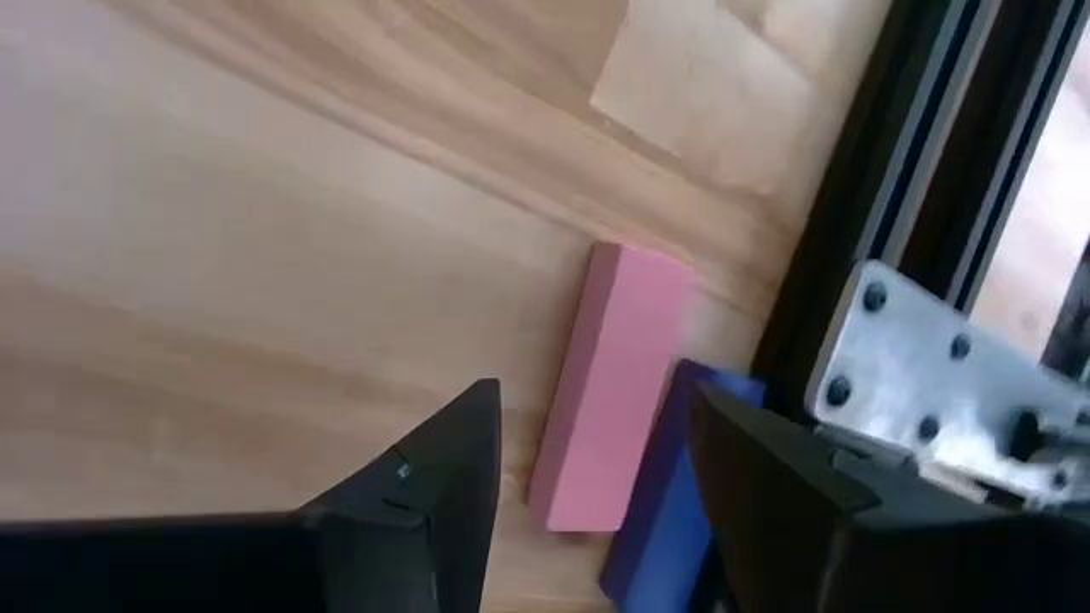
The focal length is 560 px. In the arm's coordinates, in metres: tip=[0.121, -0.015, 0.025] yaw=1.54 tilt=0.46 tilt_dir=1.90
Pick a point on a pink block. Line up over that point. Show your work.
Pink block: pixel (625, 332)
Going straight down, the gripper lands at: (526, 344)
Offset right in the picture ≈ 0.025 m
Offset up in the picture ≈ 0.003 m
Picture right, in the arm's axes = (cos(yaw), sin(yaw)) = (cos(1.54), sin(1.54)) = (0.031, 1.000)
Picture up, in the arm's axes = (-sin(yaw), cos(yaw)) = (-1.000, 0.031)
Move = offset right · picture right + offset up · picture up = 0.025 · (0.031, 1.000) + 0.003 · (-1.000, 0.031) = (-0.002, 0.025) m
New position = tip + move = (0.121, -0.015) + (-0.002, 0.025) = (0.119, 0.010) m
Distance to move = √((-0.002)² + 0.025²) = 0.025 m
Lined up to begin with (within 0.02 m)? 0.025 ≥ 0.02, so no
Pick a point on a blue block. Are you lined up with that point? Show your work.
Blue block: pixel (665, 537)
Going straight down, the gripper lands at: (526, 344)
Offset right in the picture ≈ 0.040 m
Offset up in the picture ≈ -0.062 m
Picture right, in the arm's axes = (cos(yaw), sin(yaw)) = (cos(1.54), sin(1.54)) = (0.031, 1.000)
Picture up, in the arm's axes = (-sin(yaw), cos(yaw)) = (-1.000, 0.031)
Move = offset right · picture right + offset up · picture up = 0.040 · (0.031, 1.000) + (-0.062) · (-1.000, 0.031) = (0.063, 0.038) m
New position = tip + move = (0.121, -0.015) + (0.063, 0.038) = (0.184, 0.023) m
Distance to move = √(0.063² + 0.038²) = 0.074 m
Lined up (within 0.02 m)? 0.074 ≥ 0.02, so no
